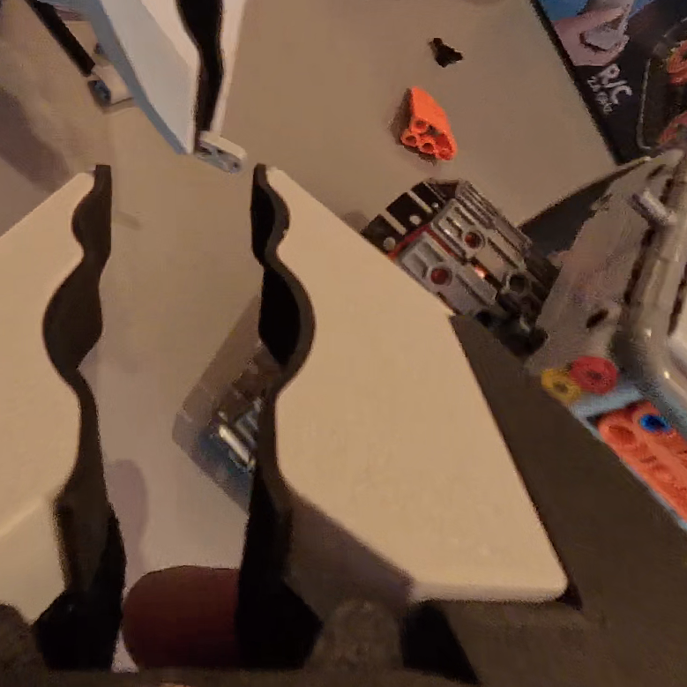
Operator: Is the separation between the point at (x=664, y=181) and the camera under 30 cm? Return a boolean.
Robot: true
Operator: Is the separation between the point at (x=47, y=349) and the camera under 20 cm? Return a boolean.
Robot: true
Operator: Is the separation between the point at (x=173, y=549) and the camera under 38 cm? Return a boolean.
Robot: true
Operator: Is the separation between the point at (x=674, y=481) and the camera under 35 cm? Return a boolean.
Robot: true
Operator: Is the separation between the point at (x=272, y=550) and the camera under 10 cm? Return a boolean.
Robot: true
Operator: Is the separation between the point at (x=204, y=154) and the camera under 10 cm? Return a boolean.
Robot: false
